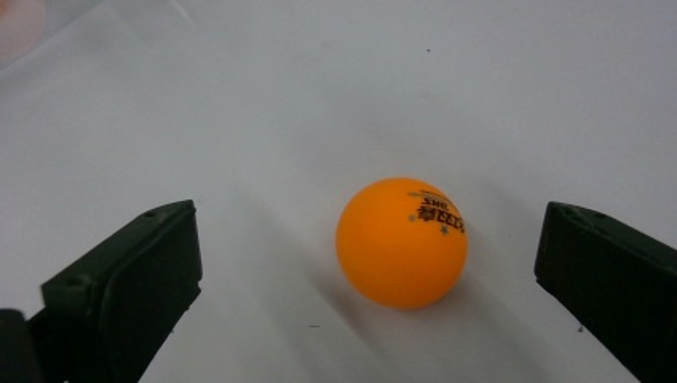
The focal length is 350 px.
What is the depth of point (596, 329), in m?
0.075
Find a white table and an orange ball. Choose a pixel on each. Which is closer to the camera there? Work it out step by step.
White table: at (336, 96), depth ≈ 15.6 cm
Orange ball: at (399, 240), depth ≈ 9.0 cm
Compare the depths: 9.0 < 15.6
Closer: orange ball
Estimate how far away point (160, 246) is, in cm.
7.0
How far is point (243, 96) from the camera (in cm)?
15.9
